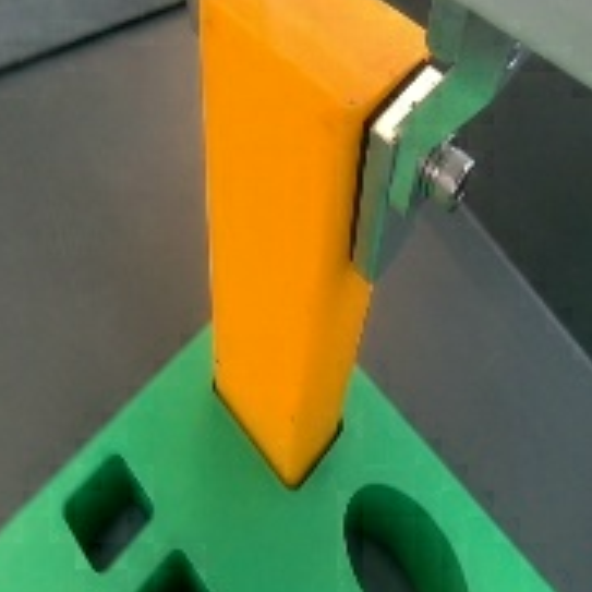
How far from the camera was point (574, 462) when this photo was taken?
0.29 metres

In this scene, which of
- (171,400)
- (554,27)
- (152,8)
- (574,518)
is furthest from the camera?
(152,8)

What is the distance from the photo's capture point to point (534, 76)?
0.31 metres

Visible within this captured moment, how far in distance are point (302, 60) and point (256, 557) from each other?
145mm

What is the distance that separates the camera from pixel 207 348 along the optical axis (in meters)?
0.23

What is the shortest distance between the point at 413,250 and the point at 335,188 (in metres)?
0.23

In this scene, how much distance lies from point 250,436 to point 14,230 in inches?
7.55

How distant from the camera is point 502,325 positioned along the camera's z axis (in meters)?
0.32

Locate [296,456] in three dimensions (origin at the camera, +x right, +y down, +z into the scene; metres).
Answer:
(0.000, 0.045, 0.194)

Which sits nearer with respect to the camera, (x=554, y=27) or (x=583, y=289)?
(x=554, y=27)

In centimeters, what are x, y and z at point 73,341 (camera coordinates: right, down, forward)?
(-12.4, 1.9, 27.8)

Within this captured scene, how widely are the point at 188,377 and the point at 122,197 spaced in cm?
14.1

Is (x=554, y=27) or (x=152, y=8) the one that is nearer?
(x=554, y=27)

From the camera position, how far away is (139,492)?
216 millimetres

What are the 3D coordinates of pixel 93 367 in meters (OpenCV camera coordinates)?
(-0.110, 0.029, 0.273)

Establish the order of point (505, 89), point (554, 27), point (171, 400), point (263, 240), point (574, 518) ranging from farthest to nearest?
point (505, 89)
point (574, 518)
point (171, 400)
point (263, 240)
point (554, 27)

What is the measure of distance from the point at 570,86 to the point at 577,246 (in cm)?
7.1

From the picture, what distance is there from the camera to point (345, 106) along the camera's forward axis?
105 millimetres

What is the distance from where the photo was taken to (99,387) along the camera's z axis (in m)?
0.27

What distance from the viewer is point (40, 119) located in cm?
34.6

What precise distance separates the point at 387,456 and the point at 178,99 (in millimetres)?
253

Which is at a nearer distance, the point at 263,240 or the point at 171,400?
the point at 263,240

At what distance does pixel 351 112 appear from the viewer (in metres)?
0.10
